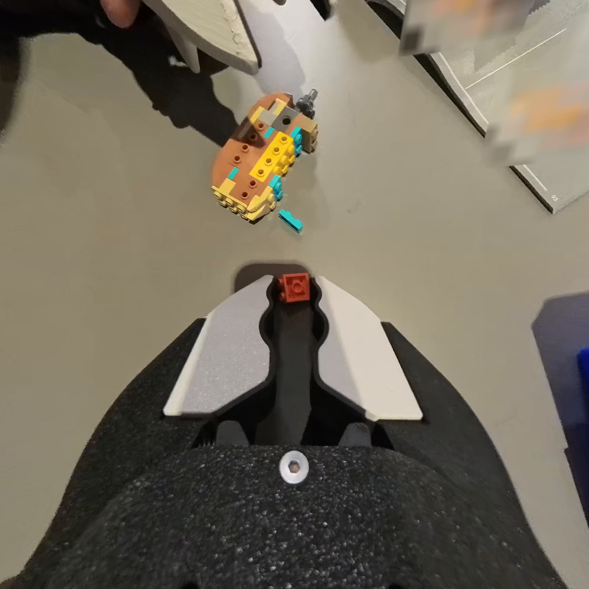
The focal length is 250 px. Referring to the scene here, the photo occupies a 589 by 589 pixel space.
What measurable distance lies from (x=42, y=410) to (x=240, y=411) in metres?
0.153

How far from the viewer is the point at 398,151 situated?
160 millimetres

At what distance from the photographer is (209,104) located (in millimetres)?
168

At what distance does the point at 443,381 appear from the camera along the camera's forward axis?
7.3 centimetres

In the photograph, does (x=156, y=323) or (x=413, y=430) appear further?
(x=156, y=323)

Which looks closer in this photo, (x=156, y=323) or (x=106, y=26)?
(x=156, y=323)

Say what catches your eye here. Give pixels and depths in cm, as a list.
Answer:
- small red brick (294, 288): 14.3 cm
- grey table (95, 223): 15.8 cm
- partly built lego model (258, 159): 14.2 cm

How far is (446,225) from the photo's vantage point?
152mm

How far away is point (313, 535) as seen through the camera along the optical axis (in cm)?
4.1

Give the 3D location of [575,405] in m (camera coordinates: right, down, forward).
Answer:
(0.152, 0.060, 0.134)

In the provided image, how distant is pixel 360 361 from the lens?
0.079 meters

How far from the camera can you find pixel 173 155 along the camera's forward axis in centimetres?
16.3

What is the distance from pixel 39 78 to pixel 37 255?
0.428 feet

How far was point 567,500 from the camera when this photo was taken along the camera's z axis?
127 mm

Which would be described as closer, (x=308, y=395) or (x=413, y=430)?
(x=413, y=430)

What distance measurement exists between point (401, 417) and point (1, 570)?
22.3 cm

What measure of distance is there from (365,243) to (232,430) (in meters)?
0.126

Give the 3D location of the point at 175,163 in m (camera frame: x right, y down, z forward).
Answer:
(-0.079, -0.086, 0.162)
